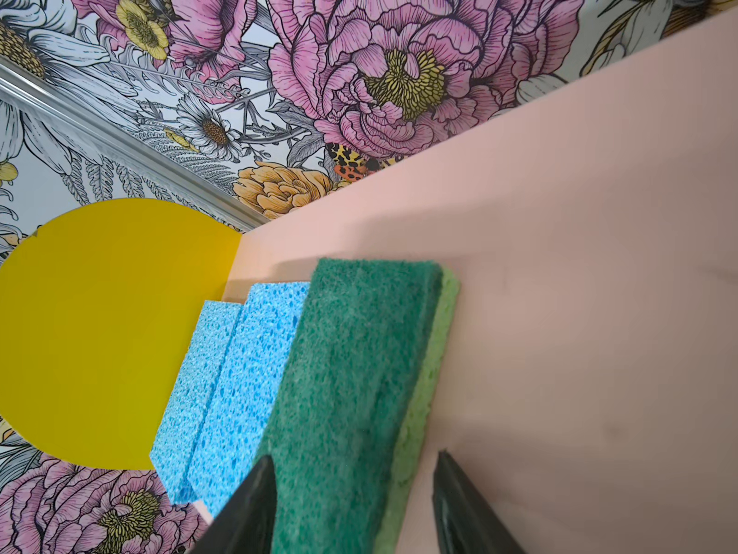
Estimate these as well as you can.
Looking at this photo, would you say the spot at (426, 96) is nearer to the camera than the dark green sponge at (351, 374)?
no
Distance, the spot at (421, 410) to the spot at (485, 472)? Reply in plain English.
The distance separating the spot at (421, 410) and the spot at (485, 472) is roughly 2.4 cm.
